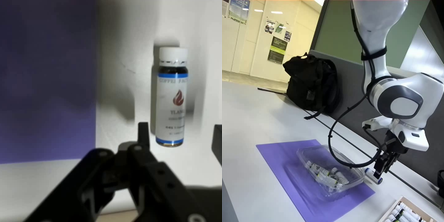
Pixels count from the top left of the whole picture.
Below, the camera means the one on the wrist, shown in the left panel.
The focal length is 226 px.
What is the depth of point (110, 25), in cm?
17.0
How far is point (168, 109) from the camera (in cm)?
18.0
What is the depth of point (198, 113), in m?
0.205
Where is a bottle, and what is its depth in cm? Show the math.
Pixel: (171, 101)
Edge pixels: (168, 146), (174, 47)
Span in pixels = √((174 - 168)² + (146 - 47)²) = 99 px
Real span ≈ 8.0 cm
Distance from the camera = focal length × real span / span in pixels = 226 × 8.0 / 99 = 18.3 cm
